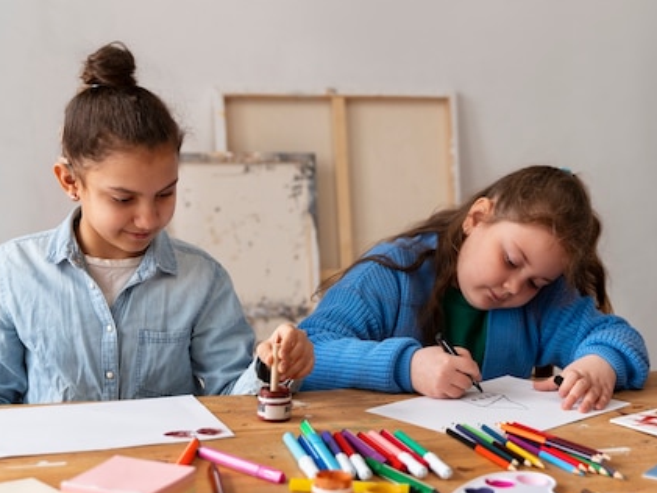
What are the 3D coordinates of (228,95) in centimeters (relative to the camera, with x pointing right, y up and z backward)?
(-32, 48, -290)

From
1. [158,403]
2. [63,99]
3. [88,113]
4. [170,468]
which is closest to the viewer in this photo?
[170,468]

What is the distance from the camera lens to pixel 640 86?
3.26 metres

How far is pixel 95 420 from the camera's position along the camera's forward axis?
3.73ft

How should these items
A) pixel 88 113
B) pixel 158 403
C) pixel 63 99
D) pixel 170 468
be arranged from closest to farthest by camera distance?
pixel 170 468, pixel 158 403, pixel 88 113, pixel 63 99

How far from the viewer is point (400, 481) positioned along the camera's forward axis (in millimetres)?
896

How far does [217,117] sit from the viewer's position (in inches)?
113

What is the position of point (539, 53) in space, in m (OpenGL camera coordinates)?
(0.75, 0.68, -3.18)

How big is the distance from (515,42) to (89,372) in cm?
216

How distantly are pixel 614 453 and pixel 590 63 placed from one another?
7.99 feet

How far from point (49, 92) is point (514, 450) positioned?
2202 millimetres

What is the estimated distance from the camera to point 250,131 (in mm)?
2927

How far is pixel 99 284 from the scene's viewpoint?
155cm

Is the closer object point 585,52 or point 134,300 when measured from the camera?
point 134,300

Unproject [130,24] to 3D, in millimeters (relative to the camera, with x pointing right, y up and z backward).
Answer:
(-622, 698, -2852)

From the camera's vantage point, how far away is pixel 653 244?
10.9ft

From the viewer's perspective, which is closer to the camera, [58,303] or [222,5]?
[58,303]

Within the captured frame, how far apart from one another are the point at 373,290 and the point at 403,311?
0.22 ft

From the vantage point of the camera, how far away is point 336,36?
3003 millimetres

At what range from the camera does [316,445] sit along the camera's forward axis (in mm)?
998

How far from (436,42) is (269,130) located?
0.66 m

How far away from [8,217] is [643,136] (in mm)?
2217

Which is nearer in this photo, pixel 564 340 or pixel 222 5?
pixel 564 340
